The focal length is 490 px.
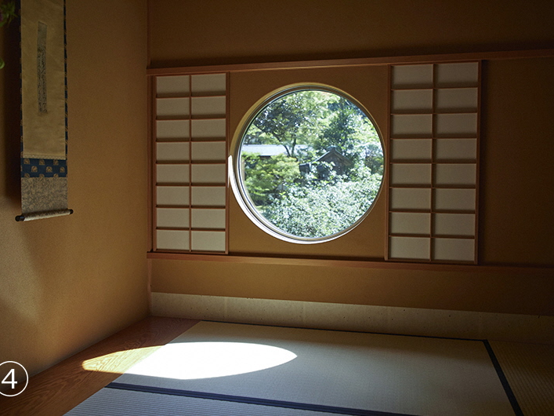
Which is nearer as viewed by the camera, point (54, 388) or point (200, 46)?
point (54, 388)

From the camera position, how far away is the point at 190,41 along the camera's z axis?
3.95 meters

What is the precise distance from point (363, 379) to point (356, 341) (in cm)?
67

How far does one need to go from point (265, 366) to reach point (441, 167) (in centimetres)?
184

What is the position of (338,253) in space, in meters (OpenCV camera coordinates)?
(0.47, 0.34, 3.74)

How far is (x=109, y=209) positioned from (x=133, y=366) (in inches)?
45.4

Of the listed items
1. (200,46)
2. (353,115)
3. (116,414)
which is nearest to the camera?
(116,414)

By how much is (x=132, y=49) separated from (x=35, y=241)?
1746mm

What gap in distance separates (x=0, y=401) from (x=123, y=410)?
2.14ft

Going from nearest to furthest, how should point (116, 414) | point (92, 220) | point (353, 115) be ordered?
point (116, 414) → point (92, 220) → point (353, 115)

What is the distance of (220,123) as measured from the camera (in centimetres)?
391

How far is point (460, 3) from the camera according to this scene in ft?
11.3

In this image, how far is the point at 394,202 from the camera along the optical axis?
11.8 feet

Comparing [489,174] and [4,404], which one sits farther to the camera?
[489,174]

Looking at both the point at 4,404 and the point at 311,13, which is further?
the point at 311,13

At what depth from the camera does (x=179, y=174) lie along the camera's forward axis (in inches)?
158

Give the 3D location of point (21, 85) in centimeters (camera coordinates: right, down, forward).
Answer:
(-134, -64, 261)

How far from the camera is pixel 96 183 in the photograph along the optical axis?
337 cm

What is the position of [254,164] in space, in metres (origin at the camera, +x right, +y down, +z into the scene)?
(-0.30, -0.57, 6.42)

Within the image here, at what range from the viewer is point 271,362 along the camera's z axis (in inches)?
119

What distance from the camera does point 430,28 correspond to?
3494 mm

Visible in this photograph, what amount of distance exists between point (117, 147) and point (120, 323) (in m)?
1.31

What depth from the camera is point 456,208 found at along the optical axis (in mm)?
3500
